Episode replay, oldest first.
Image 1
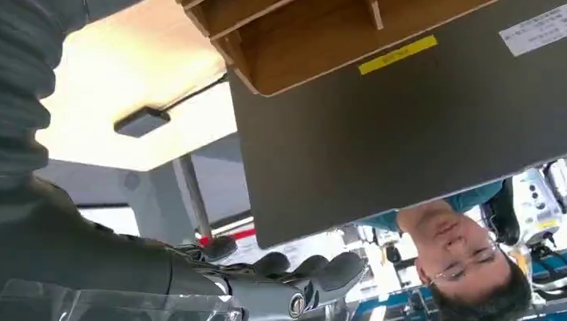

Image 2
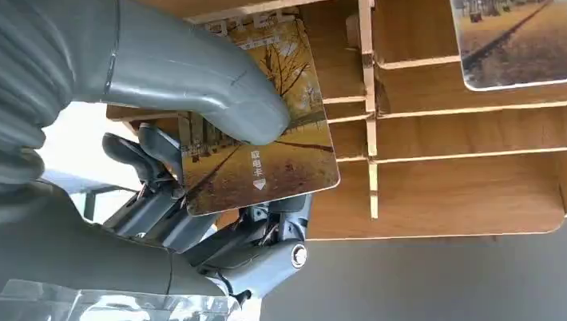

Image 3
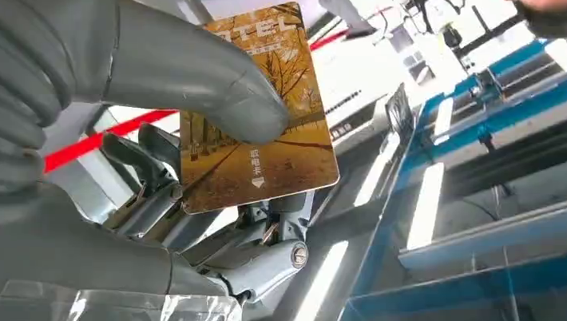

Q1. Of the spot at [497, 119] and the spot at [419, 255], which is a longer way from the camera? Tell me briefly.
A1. Probably the spot at [497, 119].

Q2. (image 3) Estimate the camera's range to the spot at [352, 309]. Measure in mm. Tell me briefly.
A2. It's about 2514 mm away.

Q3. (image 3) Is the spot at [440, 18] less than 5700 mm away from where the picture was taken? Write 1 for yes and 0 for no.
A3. 1

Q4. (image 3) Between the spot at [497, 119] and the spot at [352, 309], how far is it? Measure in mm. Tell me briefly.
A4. About 2697 mm apart.

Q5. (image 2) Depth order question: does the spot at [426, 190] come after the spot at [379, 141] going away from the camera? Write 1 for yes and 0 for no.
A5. 1

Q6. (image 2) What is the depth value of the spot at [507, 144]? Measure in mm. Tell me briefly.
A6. Its depth is about 159 mm.

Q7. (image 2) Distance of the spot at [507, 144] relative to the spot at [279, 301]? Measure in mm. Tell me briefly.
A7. Roughly 240 mm in a straight line.

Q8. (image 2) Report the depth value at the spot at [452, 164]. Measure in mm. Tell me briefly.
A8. Its depth is about 216 mm.

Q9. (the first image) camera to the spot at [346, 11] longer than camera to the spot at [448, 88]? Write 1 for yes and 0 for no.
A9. 0

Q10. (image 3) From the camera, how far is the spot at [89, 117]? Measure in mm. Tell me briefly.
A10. About 3370 mm from the camera.

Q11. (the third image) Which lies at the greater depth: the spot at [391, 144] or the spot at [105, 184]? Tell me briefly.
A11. It's the spot at [391, 144].

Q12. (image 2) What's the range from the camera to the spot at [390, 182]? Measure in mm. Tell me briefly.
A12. 228 mm or so.

